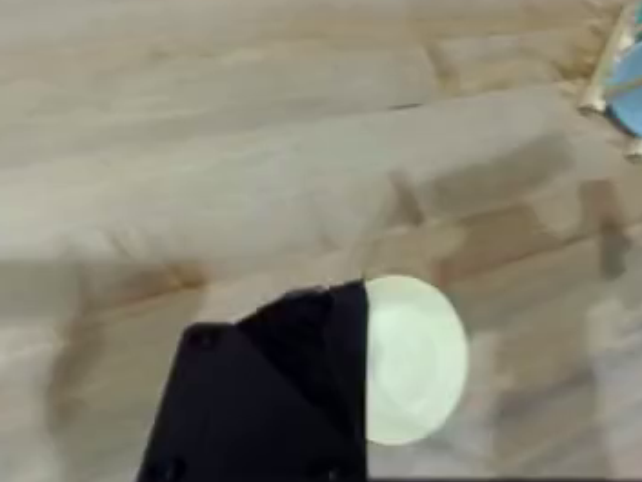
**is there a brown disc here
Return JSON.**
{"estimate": false}

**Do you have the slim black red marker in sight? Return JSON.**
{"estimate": false}

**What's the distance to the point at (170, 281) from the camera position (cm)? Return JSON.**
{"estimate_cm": 41}

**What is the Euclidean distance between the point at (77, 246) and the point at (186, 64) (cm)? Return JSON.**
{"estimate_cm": 13}

